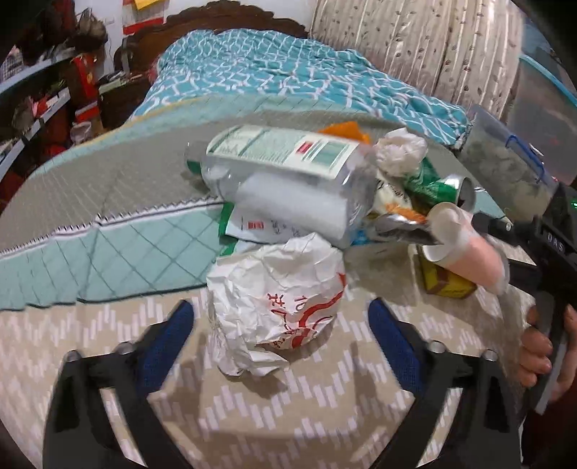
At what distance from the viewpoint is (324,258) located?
0.106m

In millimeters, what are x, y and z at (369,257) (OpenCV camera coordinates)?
(74, 13, 180)

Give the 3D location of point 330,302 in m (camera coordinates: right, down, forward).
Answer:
(0.024, 0.031, 0.108)

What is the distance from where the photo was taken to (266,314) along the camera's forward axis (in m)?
0.098

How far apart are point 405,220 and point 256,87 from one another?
26.81 inches

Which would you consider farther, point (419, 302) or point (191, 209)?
point (191, 209)

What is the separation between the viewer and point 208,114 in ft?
1.157

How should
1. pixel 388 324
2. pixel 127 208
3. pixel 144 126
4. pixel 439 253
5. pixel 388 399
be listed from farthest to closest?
pixel 144 126 > pixel 127 208 > pixel 439 253 > pixel 388 399 > pixel 388 324

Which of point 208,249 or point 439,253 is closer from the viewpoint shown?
point 439,253

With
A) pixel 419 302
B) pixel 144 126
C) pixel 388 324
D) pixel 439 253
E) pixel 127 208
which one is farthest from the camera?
pixel 144 126

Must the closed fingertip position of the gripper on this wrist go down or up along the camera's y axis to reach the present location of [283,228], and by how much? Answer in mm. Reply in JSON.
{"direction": "up", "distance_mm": 44}

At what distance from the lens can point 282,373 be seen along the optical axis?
124mm

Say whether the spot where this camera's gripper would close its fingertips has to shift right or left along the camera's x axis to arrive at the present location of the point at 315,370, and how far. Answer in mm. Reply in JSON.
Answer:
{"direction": "right", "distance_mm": 22}

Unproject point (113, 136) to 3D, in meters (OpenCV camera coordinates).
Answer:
(-0.344, -0.213, 0.312)

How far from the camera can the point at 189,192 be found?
214 millimetres

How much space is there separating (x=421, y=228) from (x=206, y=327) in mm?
162

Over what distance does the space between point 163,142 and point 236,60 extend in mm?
1051

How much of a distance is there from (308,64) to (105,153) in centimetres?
127.1

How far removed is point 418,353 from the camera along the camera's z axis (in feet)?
0.204

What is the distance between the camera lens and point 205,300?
14.8cm

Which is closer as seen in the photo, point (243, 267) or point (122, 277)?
point (243, 267)

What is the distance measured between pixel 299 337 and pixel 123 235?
17.8cm

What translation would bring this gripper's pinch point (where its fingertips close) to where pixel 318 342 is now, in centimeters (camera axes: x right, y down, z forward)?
(2.5, 3.4, 0.9)

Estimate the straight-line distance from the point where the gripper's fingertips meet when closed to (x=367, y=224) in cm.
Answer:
7.7

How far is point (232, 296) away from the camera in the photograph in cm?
9.8

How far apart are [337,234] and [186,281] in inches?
4.46

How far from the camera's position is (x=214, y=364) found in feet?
0.399
